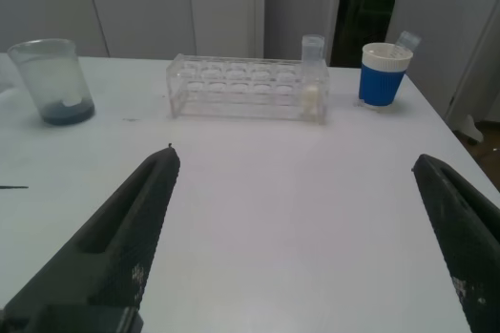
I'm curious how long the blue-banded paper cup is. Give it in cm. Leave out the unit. 10
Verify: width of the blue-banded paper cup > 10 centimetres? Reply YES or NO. NO.
